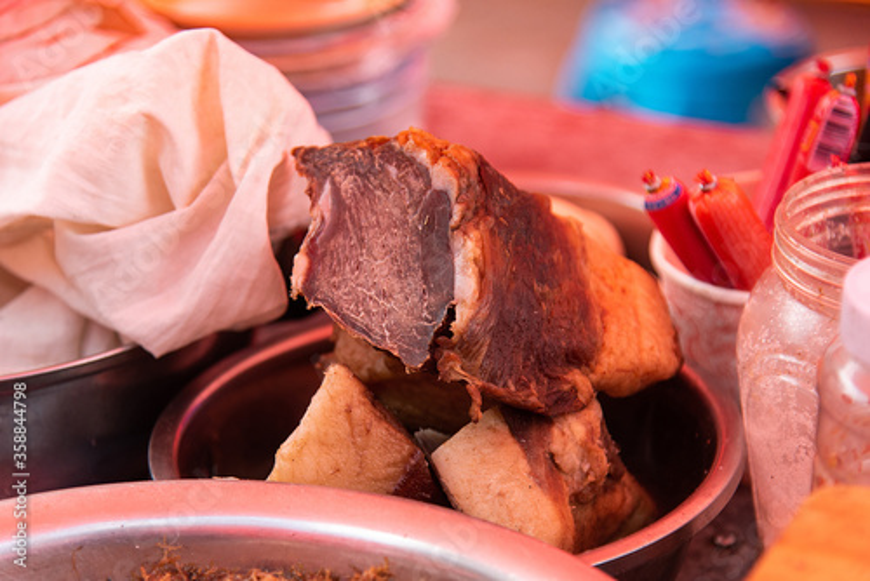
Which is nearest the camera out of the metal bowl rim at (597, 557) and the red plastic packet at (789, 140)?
the metal bowl rim
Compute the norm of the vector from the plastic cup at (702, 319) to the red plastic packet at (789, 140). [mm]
90 mm
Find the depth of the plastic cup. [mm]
626 mm
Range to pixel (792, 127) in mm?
642 mm
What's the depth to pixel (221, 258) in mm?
586 mm
